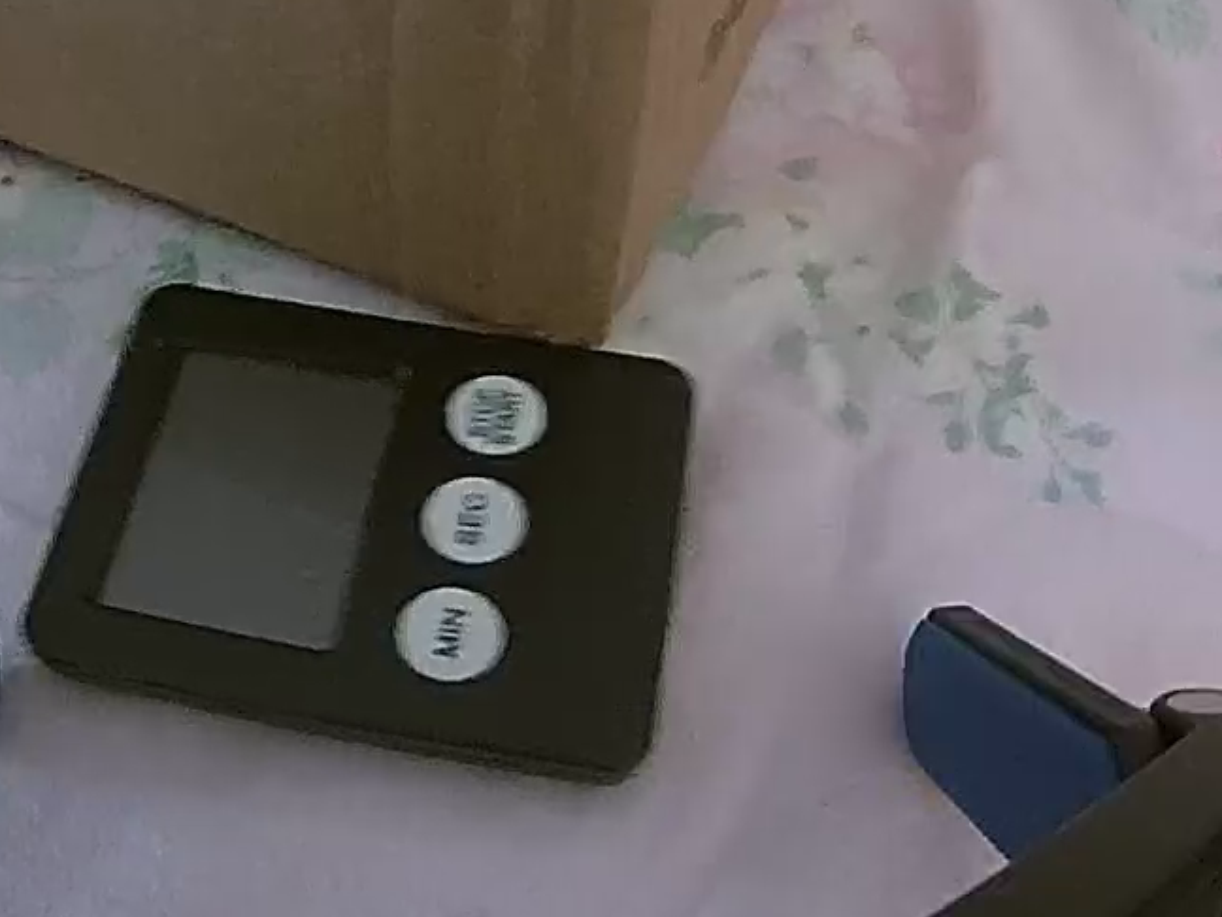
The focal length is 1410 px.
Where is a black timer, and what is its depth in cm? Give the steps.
Position in the image: (317, 521)
Edges: (75, 480), (673, 578)
Size in the image = sqrt((673 - 75)**2 + (578 - 480)**2) = 606 px
True size ~ 6.8 cm
Distance = focal length * true size / size in the image = 1410 * 6.8 / 606 = 15.8 cm
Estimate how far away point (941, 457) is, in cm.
16.8
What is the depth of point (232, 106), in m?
0.16
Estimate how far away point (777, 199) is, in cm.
19.3
